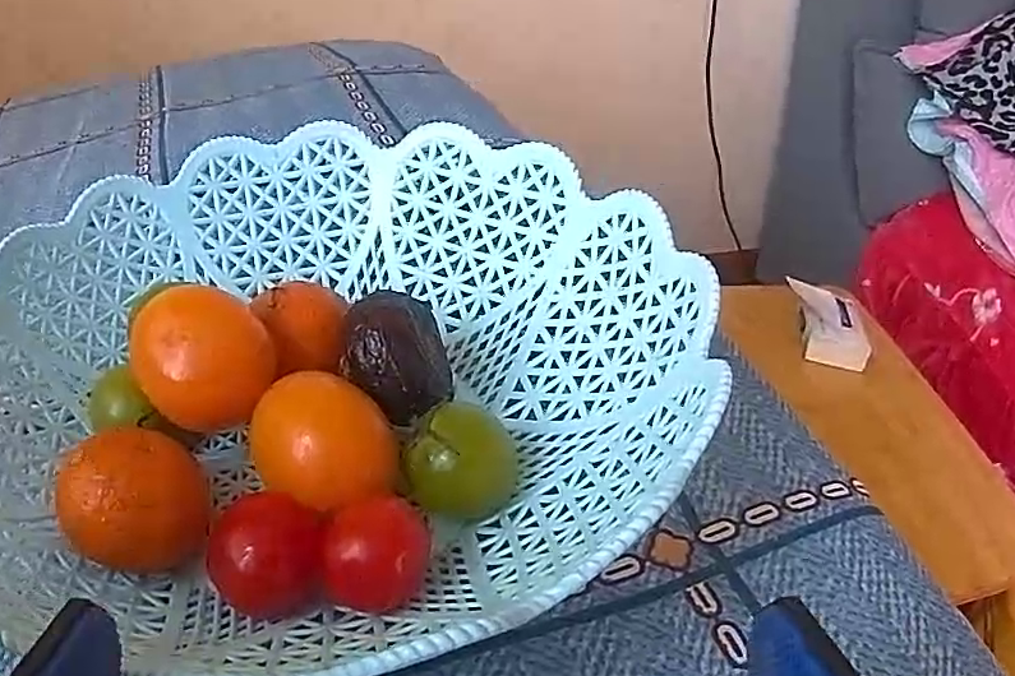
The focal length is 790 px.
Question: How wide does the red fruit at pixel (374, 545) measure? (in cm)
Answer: 2.3 cm.

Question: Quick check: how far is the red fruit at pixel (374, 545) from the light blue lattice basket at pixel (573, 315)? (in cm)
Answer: 10.2 cm.

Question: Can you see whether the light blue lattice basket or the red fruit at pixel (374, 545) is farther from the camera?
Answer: The light blue lattice basket.

